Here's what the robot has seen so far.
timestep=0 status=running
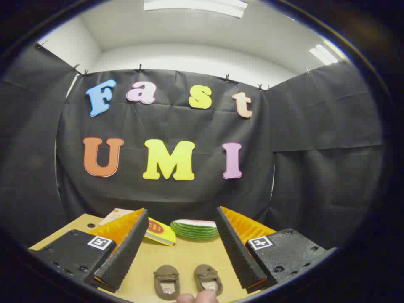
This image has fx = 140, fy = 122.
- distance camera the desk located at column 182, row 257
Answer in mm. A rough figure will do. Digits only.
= 442
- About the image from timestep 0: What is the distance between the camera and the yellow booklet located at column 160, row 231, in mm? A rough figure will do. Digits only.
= 567
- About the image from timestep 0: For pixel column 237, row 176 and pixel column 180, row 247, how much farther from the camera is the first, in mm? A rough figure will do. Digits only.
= 502
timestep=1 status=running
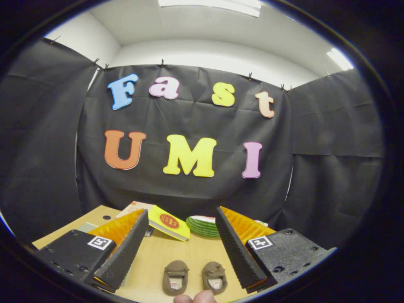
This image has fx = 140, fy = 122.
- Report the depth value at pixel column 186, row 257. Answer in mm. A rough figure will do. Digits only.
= 429
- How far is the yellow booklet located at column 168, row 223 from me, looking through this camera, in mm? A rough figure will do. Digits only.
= 616
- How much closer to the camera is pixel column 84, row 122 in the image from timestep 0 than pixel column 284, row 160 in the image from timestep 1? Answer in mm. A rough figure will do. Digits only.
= 286
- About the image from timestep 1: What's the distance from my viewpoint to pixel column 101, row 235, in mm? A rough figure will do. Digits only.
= 63
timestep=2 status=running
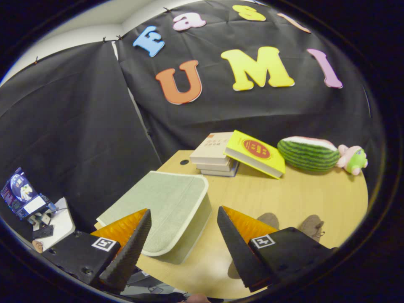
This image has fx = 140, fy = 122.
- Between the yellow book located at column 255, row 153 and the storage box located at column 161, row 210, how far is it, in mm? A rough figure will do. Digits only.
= 419
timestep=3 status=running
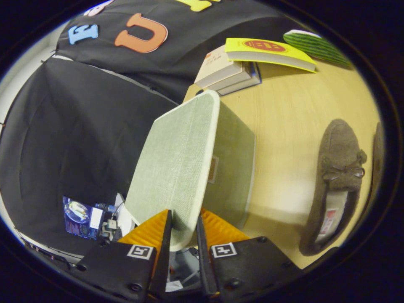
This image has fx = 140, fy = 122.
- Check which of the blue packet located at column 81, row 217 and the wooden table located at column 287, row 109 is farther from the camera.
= blue packet
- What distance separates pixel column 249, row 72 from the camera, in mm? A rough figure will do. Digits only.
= 335
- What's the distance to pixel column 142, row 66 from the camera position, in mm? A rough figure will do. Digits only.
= 672
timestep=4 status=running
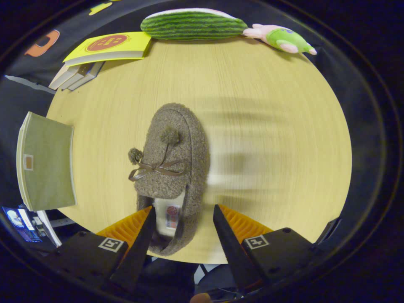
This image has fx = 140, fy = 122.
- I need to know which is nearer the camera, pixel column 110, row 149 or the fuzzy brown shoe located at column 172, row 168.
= fuzzy brown shoe located at column 172, row 168
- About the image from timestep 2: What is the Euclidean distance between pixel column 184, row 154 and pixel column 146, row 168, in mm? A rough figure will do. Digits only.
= 411
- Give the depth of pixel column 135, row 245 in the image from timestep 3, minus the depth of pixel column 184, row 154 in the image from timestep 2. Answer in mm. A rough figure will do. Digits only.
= -860
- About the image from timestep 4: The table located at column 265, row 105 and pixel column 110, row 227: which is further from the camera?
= table located at column 265, row 105
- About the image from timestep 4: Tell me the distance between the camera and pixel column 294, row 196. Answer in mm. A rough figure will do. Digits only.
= 173
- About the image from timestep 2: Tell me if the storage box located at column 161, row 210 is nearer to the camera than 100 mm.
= no
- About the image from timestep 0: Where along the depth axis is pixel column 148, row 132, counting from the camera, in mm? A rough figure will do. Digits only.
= 900
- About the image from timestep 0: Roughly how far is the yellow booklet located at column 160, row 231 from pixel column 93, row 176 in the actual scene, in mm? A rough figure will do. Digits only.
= 645
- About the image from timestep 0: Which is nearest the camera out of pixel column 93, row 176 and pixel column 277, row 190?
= pixel column 93, row 176
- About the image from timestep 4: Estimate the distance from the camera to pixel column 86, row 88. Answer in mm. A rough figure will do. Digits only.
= 304
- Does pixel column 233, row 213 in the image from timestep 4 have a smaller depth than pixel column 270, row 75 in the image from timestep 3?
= yes
